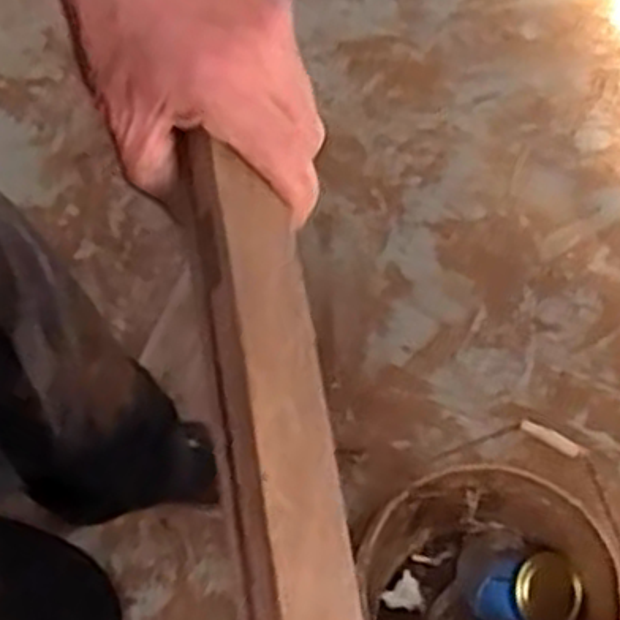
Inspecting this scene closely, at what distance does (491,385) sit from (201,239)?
0.95m

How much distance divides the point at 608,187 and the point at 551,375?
0.29 meters

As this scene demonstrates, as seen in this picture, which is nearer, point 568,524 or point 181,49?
point 181,49

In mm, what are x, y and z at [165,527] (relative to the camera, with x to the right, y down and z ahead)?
(-172, 261, 1270)

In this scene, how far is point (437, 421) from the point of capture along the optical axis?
51.85 inches

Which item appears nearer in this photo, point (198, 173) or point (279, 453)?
point (279, 453)

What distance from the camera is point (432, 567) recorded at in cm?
124.3

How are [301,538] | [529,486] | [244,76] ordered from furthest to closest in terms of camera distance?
[529,486]
[244,76]
[301,538]

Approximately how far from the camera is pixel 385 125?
1.48m

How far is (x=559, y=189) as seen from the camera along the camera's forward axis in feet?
4.73

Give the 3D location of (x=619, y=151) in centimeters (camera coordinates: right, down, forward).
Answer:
(43.3, -22.3, 144.5)

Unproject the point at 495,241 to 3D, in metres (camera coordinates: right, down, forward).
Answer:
(0.252, -0.093, 1.406)

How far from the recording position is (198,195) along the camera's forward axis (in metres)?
0.43

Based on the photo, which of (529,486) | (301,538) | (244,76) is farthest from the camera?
(529,486)

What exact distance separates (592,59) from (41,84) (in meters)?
0.78

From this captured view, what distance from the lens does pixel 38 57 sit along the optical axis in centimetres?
151.8

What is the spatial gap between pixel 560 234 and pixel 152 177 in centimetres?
105.2

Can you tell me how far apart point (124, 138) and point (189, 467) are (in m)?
0.87

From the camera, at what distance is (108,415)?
34.01 inches

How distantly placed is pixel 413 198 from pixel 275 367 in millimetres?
1066

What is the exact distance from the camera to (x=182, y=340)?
54.29 inches

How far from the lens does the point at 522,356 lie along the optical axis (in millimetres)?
1341
